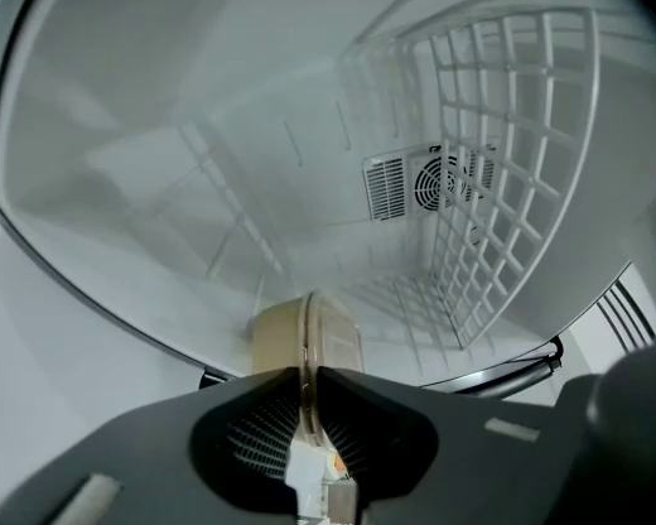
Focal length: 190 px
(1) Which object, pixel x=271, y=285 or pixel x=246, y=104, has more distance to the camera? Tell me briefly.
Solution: The more distant is pixel x=271, y=285.
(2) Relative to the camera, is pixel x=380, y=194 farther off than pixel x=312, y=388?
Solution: yes
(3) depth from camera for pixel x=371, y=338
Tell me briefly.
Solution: 300 millimeters.
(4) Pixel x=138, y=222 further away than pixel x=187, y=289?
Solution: no
